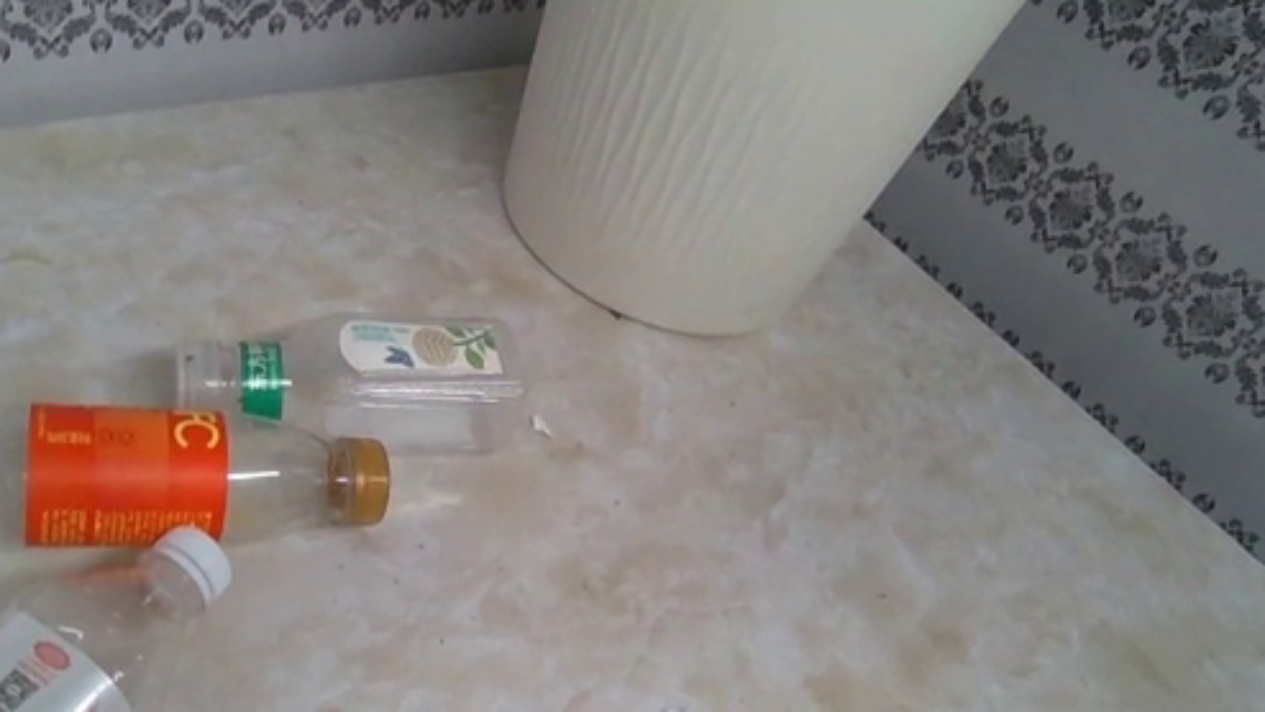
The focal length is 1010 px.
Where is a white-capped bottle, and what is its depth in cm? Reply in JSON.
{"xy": [416, 385], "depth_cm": 47.1}
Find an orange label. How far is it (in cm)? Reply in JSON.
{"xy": [113, 475], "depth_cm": 38.9}
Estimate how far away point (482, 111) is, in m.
0.745
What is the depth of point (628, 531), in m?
0.513
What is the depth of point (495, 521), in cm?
49.6
